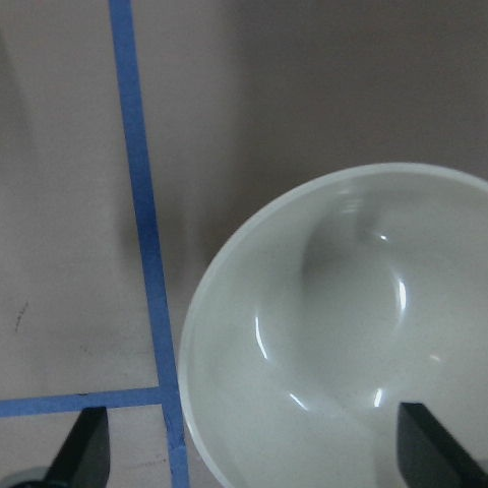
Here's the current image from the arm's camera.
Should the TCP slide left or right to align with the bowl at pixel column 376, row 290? right
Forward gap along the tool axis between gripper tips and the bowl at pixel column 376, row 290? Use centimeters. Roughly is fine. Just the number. 8
